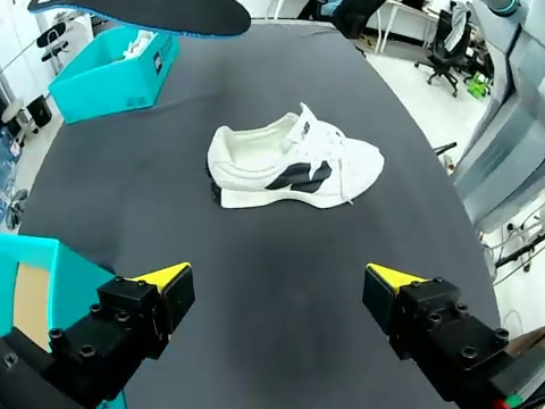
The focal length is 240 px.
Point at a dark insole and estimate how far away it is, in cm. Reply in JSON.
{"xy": [192, 9], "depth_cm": 16.8}
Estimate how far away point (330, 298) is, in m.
0.30
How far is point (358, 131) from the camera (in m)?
0.50
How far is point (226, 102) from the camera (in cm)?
52.4
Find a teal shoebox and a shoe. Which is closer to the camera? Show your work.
Teal shoebox: at (98, 85), depth: about 41.6 cm
Shoe: at (300, 159), depth: about 32.0 cm
Compare the depths: 32.0 < 41.6
Closer: shoe
